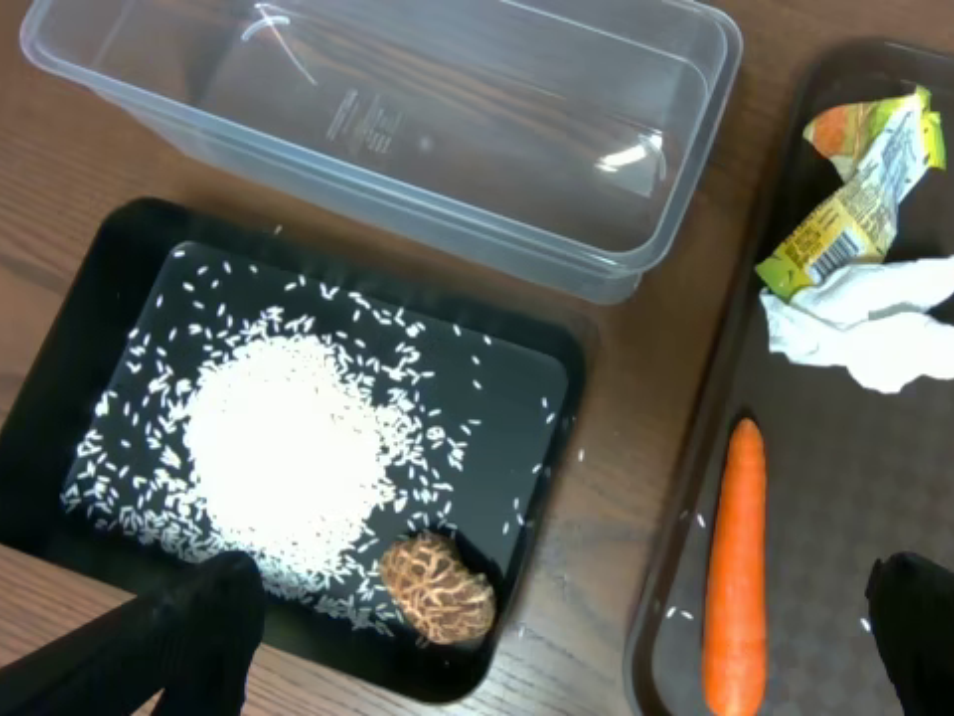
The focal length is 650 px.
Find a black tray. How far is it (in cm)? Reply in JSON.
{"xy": [436, 675], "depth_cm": 32.2}
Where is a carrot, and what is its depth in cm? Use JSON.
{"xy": [736, 657], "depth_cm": 29.9}
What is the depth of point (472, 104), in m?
0.388
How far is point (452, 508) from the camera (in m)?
0.341
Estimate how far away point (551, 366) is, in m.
0.356
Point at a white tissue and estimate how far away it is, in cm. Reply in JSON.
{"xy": [855, 325], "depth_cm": 32.6}
